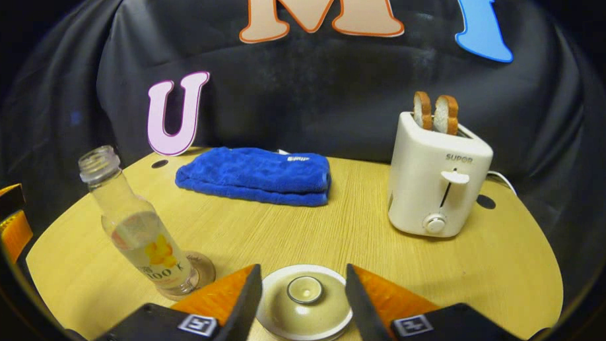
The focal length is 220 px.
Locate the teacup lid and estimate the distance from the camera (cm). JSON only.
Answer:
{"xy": [304, 303], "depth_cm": 14.1}

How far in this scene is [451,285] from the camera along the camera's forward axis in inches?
7.20

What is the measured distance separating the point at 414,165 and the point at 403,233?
0.130 m

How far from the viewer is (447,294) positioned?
17.3 centimetres

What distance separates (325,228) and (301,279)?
0.527 ft

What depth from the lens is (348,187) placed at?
42.6 cm

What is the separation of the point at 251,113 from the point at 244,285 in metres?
0.545

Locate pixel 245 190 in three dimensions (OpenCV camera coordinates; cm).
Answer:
(-11.1, 4.5, 39.9)

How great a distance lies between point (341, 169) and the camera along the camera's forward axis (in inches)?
19.73

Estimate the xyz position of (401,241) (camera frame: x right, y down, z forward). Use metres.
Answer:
(0.148, 0.120, 0.277)

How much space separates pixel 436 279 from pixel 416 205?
4.79 inches

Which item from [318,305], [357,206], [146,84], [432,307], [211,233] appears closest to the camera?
[432,307]

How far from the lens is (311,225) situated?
1.068 feet

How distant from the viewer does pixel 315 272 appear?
0.181 metres

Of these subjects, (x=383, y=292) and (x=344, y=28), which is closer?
(x=383, y=292)

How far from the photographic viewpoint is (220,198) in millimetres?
406

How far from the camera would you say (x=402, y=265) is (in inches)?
9.21

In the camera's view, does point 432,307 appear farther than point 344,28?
No
